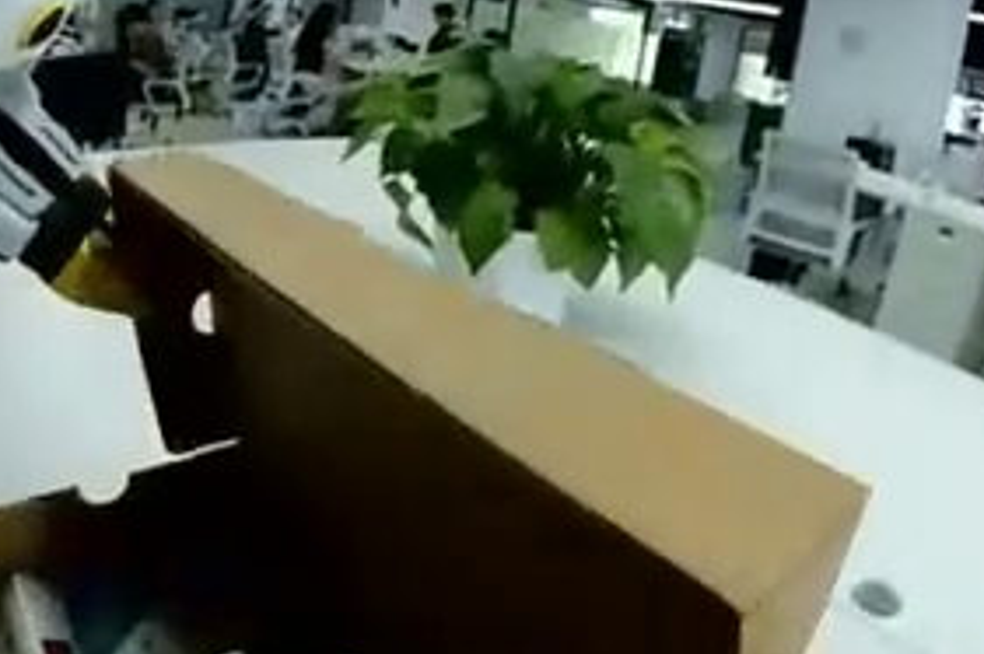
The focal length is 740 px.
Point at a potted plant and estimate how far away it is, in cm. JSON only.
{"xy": [551, 173], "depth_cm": 63.3}
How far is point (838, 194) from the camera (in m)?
3.088
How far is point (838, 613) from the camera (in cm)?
43.8
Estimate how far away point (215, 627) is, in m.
0.293
